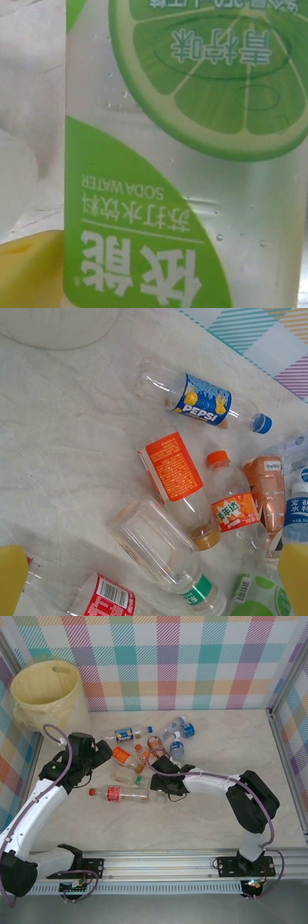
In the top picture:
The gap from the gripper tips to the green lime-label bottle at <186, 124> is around 1.7 inches.
